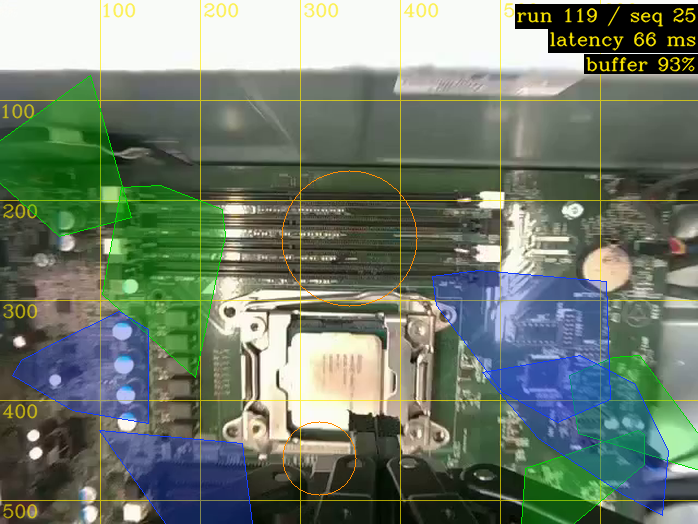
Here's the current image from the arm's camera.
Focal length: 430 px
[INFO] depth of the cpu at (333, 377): 0.179 meters
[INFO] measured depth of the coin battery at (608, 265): 0.174 meters
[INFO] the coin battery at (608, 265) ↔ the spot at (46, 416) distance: 0.250 meters
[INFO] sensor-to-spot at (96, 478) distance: 0.195 meters
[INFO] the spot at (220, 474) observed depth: 0.193 meters
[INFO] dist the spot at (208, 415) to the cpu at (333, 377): 0.060 meters
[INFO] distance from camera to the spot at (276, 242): 0.179 meters
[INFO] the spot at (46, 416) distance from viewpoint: 0.191 meters
